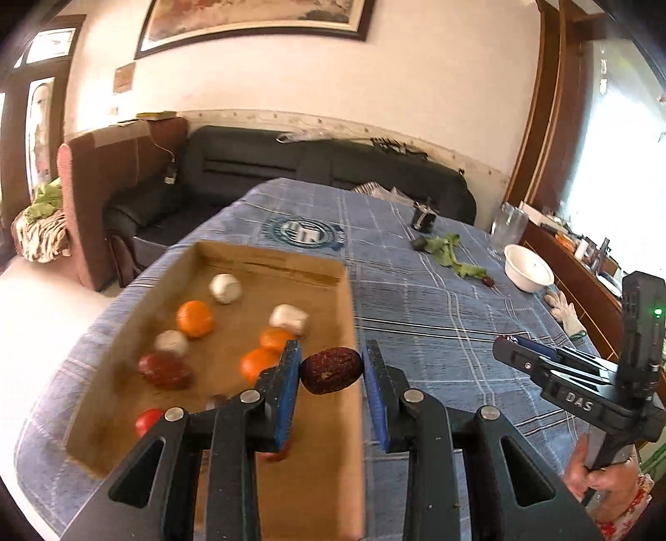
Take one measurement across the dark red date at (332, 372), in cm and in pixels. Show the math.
Real size ≈ 2.1 cm
Endpoints: (326, 348), (337, 392)
Size in the image = √((337 - 326)² + (392 - 348)²) = 45 px
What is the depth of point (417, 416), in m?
0.064
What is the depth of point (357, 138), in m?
1.371
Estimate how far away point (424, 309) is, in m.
0.343
